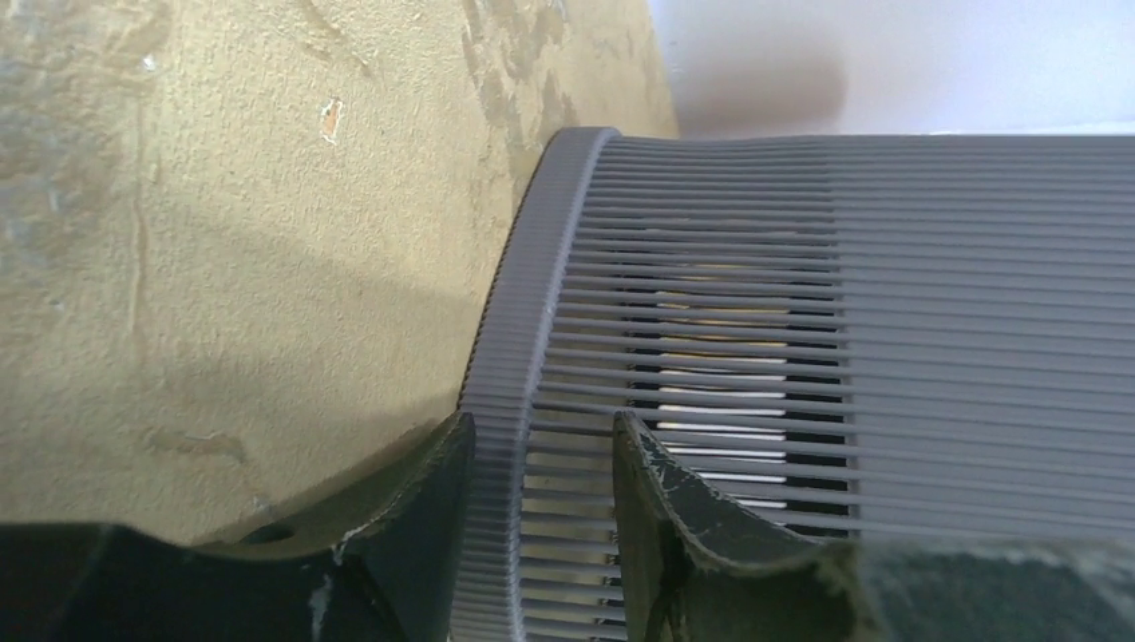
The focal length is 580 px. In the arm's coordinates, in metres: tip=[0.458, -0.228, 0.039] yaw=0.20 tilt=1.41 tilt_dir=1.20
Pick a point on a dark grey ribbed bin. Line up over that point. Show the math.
Dark grey ribbed bin: at (845, 301)
Where the gripper would land: (502, 419)
Offset right in the image: about 0.035 m
Offset up in the image: about 0.034 m
Image right, in the arm's axes = (cos(yaw), sin(yaw)) = (cos(0.20), sin(0.20)) = (0.980, 0.199)
Image up, in the arm's axes = (-sin(yaw), cos(yaw)) = (-0.199, 0.980)
Move = offset right * image right + offset up * image up = 0.035 * (0.980, 0.199) + 0.034 * (-0.199, 0.980) = (0.028, 0.040) m
Target = tip + move = (0.458, -0.228) + (0.028, 0.040) = (0.486, -0.188) m
Distance to move = sqrt(0.028^2 + 0.040^2) = 0.049 m
Lined up already (within 0.02 m)? 0.049 >= 0.02, so no
